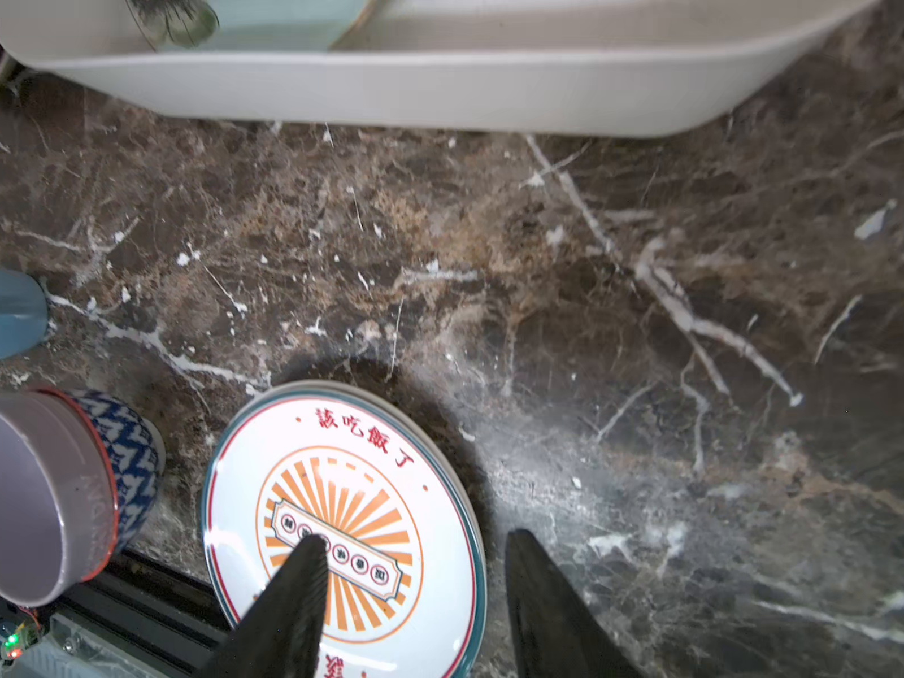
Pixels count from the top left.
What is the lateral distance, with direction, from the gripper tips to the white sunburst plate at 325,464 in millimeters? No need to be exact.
53 mm to the left
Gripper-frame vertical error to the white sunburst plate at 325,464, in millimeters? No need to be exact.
79 mm down
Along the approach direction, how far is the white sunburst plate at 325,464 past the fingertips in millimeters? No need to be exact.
About 109 mm
